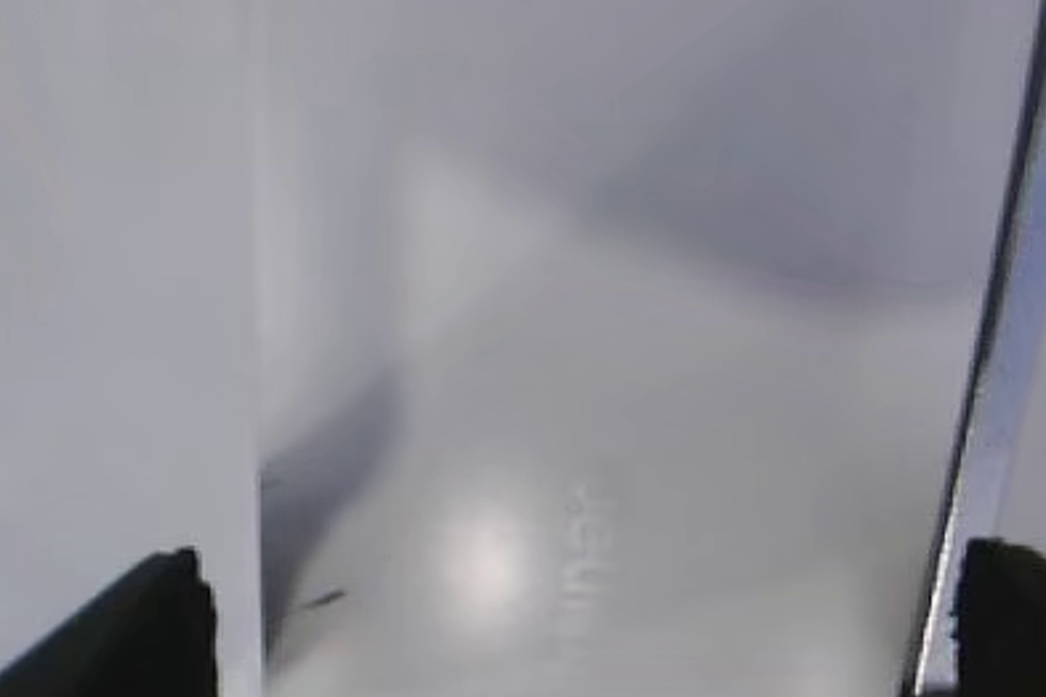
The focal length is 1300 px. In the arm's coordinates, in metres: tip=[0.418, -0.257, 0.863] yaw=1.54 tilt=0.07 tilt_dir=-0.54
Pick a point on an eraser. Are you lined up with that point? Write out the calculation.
Eraser: pixel (626, 379)
Where the gripper would land: (579, 629)
Offset right in the picture: about 0.003 m
Offset up in the picture: about 0.026 m
Picture right, in the arm's axes = (cos(yaw), sin(yaw)) = (cos(1.54), sin(1.54)) = (0.031, 1.000)
Picture up, in the arm's axes = (-sin(yaw), cos(yaw)) = (-1.000, 0.031)
Move = offset right * picture right + offset up * picture up = 0.003 * (0.031, 1.000) + 0.026 * (-1.000, 0.031) = (-0.026, 0.004) m
Goal = tip + move = (0.418, -0.257) + (-0.026, 0.004) = (0.392, -0.253) m
Distance to move = sqrt((-0.026)^2 + 0.004^2) = 0.026 m
Lined up (within 0.02 m)? 0.026 >= 0.02, so no
